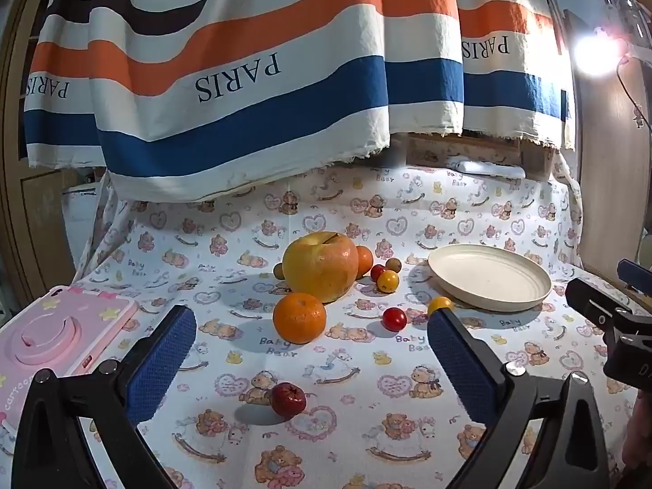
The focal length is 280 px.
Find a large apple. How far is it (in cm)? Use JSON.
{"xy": [319, 264], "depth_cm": 28.2}
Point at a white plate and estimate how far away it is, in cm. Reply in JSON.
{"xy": [489, 277], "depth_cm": 33.4}
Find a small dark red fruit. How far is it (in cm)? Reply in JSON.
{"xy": [287, 397], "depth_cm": 15.8}
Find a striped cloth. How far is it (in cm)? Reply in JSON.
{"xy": [199, 63], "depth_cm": 29.7}
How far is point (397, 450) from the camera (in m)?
0.128
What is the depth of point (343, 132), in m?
0.300
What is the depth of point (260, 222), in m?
0.422
